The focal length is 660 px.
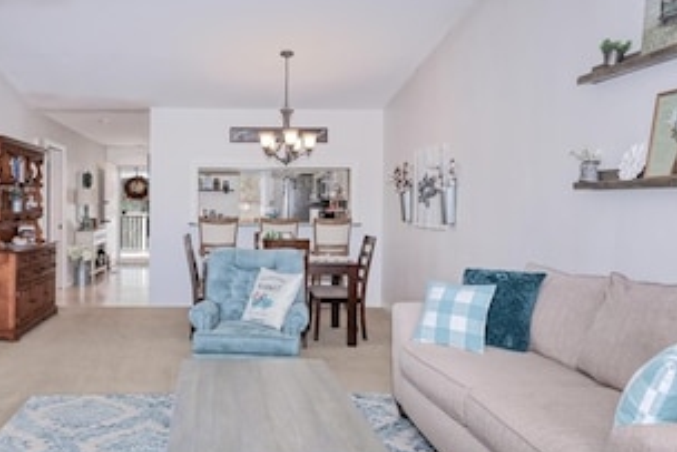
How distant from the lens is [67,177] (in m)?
9.64

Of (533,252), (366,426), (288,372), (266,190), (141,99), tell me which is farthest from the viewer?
(266,190)

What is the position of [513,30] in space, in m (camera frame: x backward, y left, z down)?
(-4.93, -1.20, -1.39)

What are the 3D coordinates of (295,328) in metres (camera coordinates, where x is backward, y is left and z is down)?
(-4.40, 0.31, 0.69)

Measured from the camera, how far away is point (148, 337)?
5.95m

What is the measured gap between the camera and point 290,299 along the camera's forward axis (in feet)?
15.0

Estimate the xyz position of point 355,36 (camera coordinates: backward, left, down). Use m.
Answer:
(-6.20, -0.11, -1.75)

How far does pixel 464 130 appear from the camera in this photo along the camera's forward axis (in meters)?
5.76

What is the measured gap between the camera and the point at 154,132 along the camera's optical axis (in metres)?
7.91

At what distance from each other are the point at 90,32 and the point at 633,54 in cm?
438

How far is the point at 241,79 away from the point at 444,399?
4.93 meters

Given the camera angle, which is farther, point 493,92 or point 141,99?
point 141,99

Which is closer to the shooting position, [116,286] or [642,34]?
[642,34]

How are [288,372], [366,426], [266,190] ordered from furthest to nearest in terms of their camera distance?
[266,190], [288,372], [366,426]

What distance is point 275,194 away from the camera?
9.13 m

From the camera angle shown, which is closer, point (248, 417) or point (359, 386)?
point (248, 417)

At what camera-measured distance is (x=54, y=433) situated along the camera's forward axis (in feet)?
10.8

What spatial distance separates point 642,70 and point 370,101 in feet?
16.0

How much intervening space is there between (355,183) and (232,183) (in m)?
1.77

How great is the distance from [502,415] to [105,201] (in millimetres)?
12129

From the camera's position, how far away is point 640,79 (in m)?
3.54

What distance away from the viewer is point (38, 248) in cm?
632

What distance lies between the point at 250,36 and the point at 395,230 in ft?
9.76
